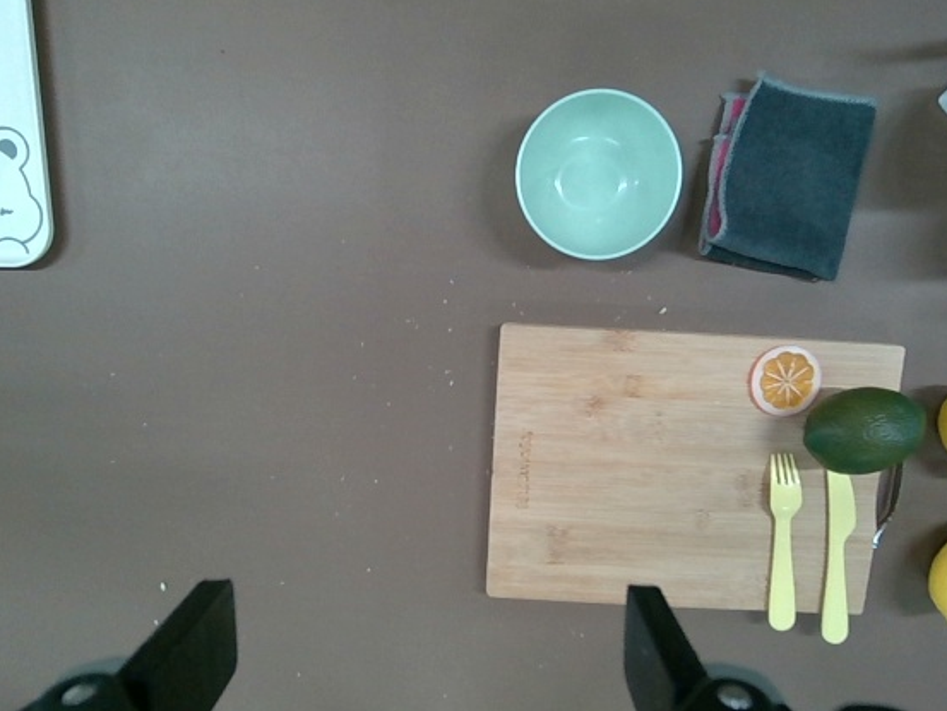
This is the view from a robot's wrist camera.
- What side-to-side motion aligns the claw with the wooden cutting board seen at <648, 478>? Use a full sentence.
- The side offset from the fingertips to the wooden cutting board works out to 0.154 metres to the right.
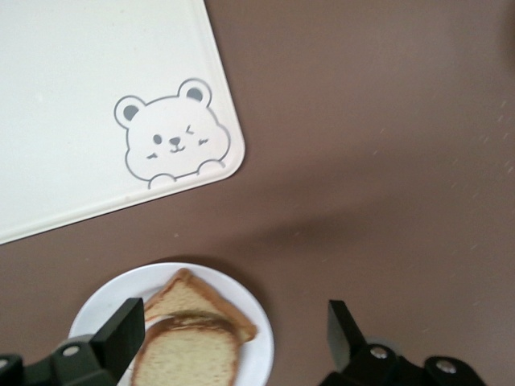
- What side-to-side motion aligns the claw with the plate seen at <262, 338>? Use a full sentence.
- The side offset from the fingertips to the plate seen at <262, 338> works out to 0.016 metres to the right.
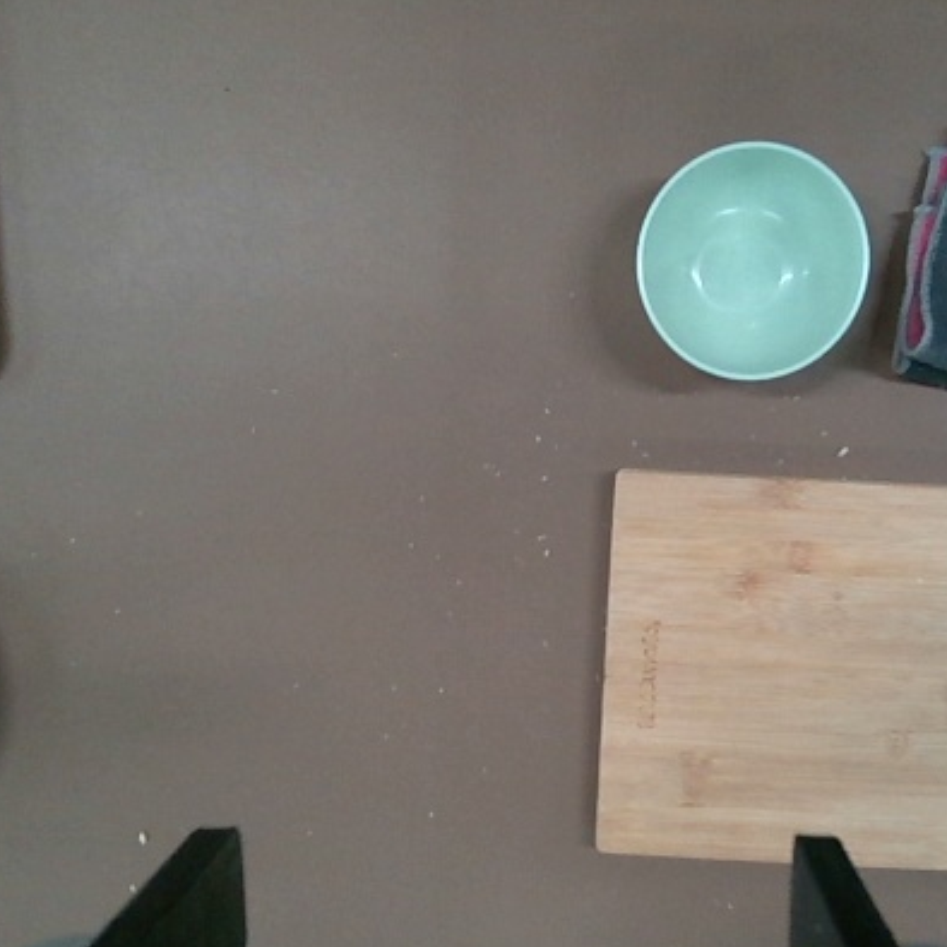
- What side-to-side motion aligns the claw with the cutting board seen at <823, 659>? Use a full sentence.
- The side offset from the fingertips to the cutting board works out to 0.154 metres to the right.
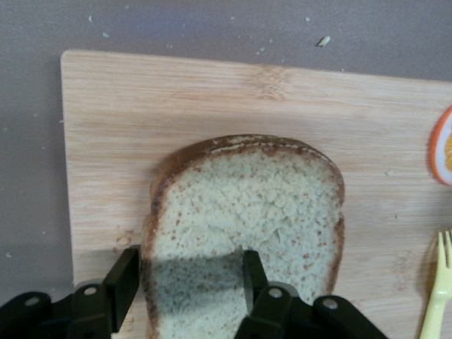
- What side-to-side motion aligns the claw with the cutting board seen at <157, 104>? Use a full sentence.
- The side offset from the fingertips to the cutting board seen at <157, 104> works out to 0.015 metres to the left.
